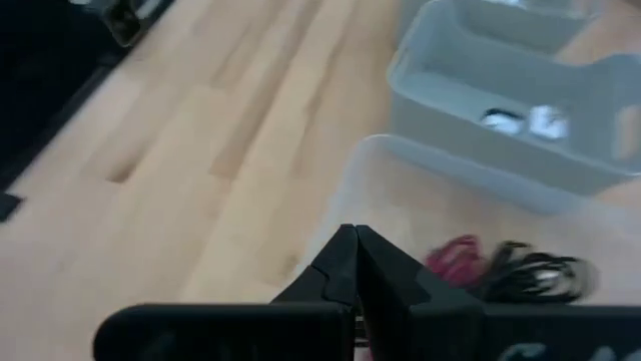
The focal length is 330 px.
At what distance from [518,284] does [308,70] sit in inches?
11.26

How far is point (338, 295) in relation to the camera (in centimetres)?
6.1

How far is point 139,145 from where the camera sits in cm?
30.7

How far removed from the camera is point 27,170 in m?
0.29

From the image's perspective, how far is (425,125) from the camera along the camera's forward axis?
0.840 ft

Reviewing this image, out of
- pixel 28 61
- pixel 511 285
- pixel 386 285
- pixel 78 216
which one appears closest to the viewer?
pixel 386 285

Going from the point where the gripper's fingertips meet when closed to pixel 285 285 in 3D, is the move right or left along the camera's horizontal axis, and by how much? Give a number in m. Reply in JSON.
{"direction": "left", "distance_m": 0.038}

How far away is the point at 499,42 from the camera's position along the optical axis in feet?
1.03

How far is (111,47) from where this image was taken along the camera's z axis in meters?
0.35

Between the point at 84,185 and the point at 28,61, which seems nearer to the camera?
the point at 84,185

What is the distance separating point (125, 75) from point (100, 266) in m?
0.21

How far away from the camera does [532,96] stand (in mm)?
333

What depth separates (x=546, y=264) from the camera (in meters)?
0.24

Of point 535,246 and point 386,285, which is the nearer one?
point 386,285

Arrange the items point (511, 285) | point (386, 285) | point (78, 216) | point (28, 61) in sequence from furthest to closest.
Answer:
point (28, 61), point (78, 216), point (511, 285), point (386, 285)

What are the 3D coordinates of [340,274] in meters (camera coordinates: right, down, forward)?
(0.004, 0.020, 0.069)

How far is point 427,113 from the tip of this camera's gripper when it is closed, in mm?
167

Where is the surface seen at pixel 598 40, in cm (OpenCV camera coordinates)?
(35.5, -18.1, 41.2)

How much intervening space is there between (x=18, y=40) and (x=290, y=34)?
0.999ft

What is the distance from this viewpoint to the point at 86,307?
23.6 centimetres

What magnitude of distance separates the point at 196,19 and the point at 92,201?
0.26m

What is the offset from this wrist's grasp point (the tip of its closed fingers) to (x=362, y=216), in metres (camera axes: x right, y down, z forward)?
(0.024, 0.011, 0.170)

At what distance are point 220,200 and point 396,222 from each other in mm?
153

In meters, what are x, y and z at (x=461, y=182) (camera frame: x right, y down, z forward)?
(0.129, 0.000, 0.300)

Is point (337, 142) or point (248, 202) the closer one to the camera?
point (248, 202)

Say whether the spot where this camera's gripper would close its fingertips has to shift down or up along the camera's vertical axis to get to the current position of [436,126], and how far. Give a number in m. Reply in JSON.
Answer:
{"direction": "up", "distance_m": 0.061}

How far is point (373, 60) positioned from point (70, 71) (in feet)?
1.10
